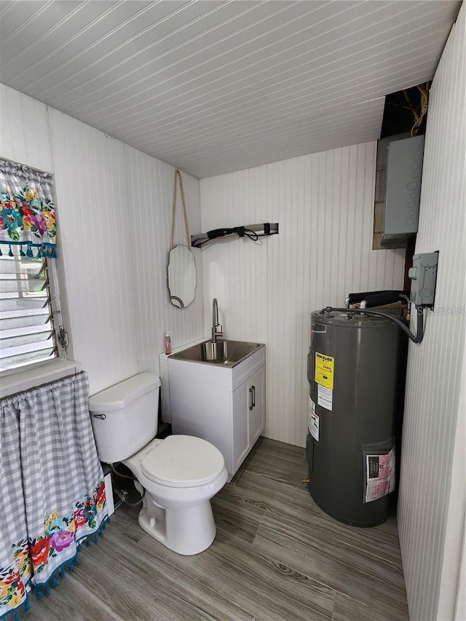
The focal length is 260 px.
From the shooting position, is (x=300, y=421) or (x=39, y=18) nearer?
(x=39, y=18)

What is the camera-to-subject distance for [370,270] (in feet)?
6.12

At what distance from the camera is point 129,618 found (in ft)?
3.69

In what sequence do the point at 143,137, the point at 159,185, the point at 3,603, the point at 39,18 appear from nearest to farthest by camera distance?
the point at 39,18, the point at 3,603, the point at 143,137, the point at 159,185

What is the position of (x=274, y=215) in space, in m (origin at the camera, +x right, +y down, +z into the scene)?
(0.34, -0.77, 2.13)

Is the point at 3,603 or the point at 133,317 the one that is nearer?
the point at 3,603

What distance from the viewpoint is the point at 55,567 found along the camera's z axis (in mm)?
1275

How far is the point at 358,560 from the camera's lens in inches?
53.0

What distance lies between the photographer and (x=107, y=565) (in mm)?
1348

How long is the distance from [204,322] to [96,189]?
139 cm

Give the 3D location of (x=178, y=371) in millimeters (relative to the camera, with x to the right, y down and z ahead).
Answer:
(-398, 448, 1921)

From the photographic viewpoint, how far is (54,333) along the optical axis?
1.46 metres

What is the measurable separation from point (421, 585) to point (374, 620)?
1.06 feet

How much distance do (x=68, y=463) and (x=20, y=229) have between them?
120 cm

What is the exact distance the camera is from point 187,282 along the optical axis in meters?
2.28

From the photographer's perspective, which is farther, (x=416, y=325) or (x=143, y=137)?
(x=143, y=137)

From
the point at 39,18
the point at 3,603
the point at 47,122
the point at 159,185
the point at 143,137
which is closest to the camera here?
the point at 39,18

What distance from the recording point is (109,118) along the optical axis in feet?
4.81

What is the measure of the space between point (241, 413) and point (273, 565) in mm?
795

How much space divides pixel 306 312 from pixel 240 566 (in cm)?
159

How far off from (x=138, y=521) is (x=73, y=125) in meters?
2.33

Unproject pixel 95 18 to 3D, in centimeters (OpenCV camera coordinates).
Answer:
(-47, -100, 89)

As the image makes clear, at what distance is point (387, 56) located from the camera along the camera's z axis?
1.09m
